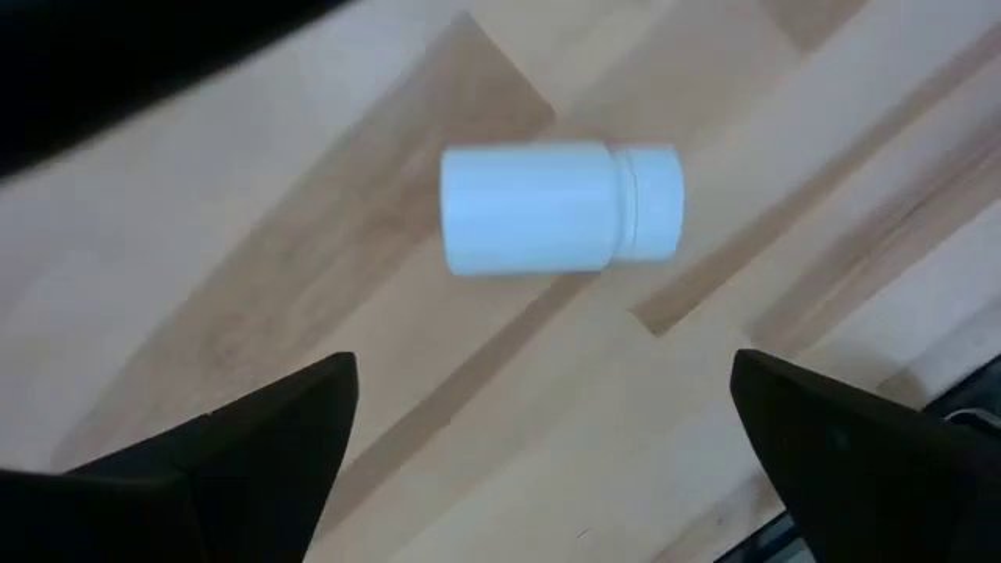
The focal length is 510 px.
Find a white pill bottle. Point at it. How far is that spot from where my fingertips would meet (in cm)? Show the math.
Where the fingertips would meet: at (551, 375), depth: about 11.0 cm
White pill bottle: at (557, 208), depth: about 15.0 cm
Ahead = object depth - fingertip depth = 15.0 - 11.0 = 4.0 cm
Right of the fingertips: about 0.6 cm
Down from the fingertips: about -4.2 cm
Straight-line distance = sqrt(ahead^2 + right^2 + down^2) = sqrt(4.0^2 + 0.6^2 + (-4.2)^2) = 5.8 cm
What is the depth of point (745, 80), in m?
0.175
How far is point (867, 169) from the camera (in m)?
0.183
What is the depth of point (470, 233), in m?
0.150
